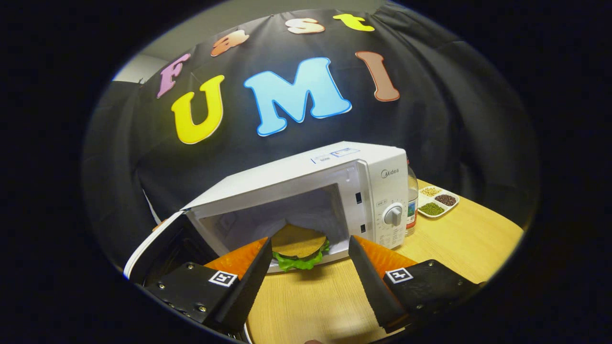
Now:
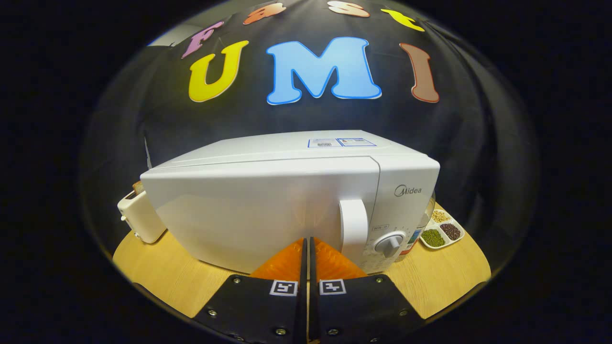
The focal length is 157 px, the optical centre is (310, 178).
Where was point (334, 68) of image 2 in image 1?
[308, 92]
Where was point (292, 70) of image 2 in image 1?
[273, 101]
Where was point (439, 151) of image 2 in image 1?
[412, 139]
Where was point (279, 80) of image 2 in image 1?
[264, 113]
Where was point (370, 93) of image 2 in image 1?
[342, 108]
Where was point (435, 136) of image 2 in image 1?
[406, 128]
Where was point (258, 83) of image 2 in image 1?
[245, 117]
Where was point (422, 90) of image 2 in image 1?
[383, 92]
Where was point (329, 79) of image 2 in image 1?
[306, 103]
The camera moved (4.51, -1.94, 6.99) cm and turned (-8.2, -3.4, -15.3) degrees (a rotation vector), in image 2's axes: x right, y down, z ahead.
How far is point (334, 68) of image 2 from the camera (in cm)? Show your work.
Same point in image 1: (308, 92)
Lens distortion: too large to triangulate
Depth ≈ 36.2 cm
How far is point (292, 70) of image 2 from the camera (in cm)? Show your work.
Same point in image 1: (273, 101)
Lens distortion: too large to triangulate
Depth ≈ 38.4 cm
